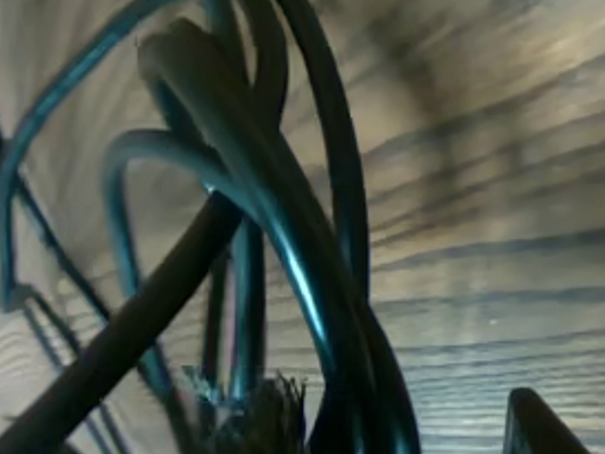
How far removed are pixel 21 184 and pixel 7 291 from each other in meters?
0.122

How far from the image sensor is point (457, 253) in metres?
0.125

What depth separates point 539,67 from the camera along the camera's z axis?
93mm

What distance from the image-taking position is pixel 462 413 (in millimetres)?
150

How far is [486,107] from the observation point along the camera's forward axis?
0.340 feet

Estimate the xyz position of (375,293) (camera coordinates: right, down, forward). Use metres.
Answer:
(0.016, 0.014, 0.151)

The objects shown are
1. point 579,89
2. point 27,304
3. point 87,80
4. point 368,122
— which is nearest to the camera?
point 579,89

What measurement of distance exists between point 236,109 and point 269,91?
0.082ft

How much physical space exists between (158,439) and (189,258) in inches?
10.03

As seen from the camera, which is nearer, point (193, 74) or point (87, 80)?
point (193, 74)

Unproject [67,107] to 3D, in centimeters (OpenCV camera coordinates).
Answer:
(-6.8, -3.6, 22.3)

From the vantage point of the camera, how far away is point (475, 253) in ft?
0.400

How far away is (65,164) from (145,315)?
162 millimetres

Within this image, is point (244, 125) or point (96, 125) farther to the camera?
point (96, 125)

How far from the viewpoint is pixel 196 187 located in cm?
18.7

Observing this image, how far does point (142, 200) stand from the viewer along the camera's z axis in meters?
0.215

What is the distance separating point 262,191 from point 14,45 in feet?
0.556

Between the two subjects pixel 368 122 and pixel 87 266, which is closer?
pixel 368 122

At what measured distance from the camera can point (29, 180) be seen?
0.937 ft

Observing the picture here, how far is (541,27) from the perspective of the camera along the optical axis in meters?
0.089

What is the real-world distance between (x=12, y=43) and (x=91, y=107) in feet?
0.136

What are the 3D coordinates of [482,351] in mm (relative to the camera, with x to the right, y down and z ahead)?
(34, 23, 135)

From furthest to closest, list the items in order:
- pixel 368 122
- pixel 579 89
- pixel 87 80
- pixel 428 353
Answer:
pixel 87 80
pixel 428 353
pixel 368 122
pixel 579 89
